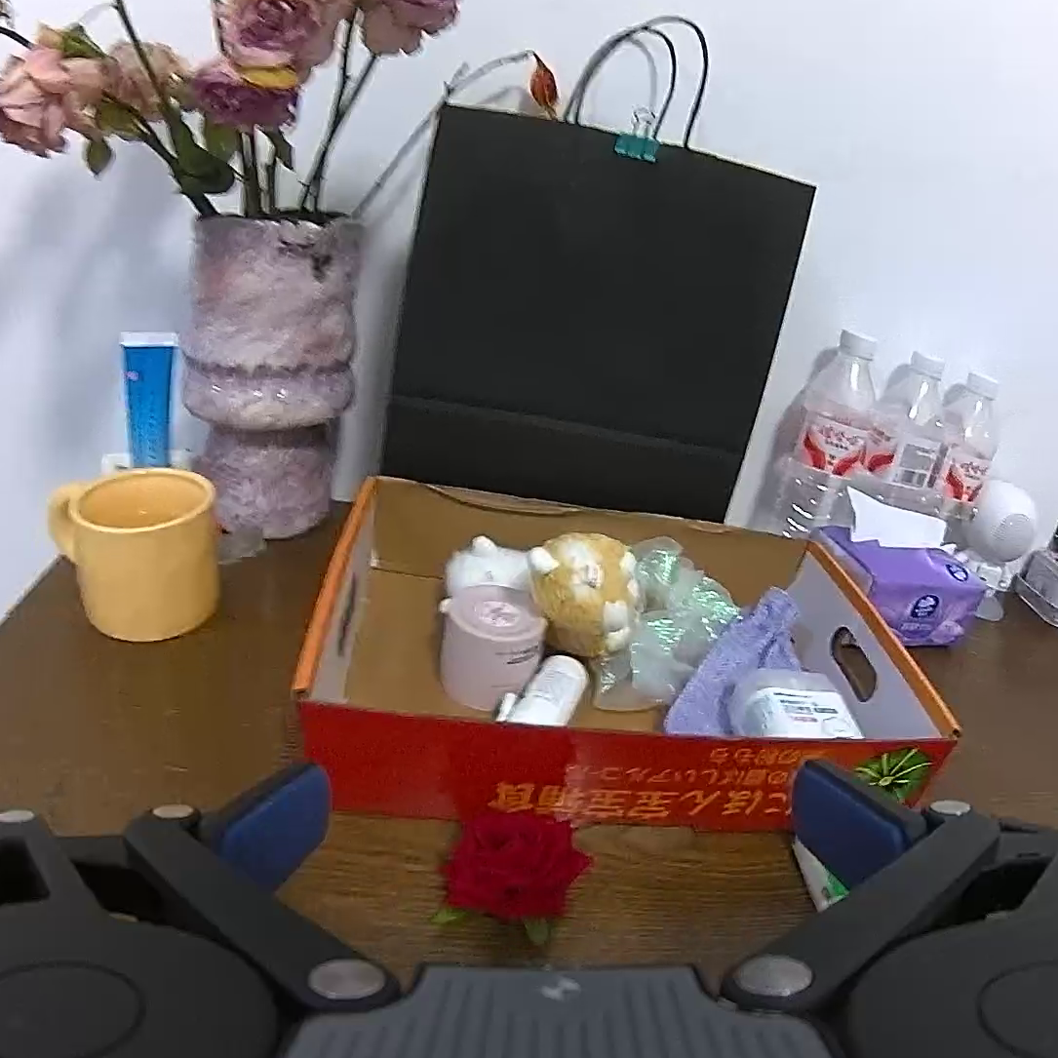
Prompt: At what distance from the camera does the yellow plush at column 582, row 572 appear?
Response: I'd say 38 centimetres.

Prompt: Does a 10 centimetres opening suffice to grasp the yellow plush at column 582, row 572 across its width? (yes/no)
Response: yes

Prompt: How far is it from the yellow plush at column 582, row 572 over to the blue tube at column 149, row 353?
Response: Approximately 37 centimetres.

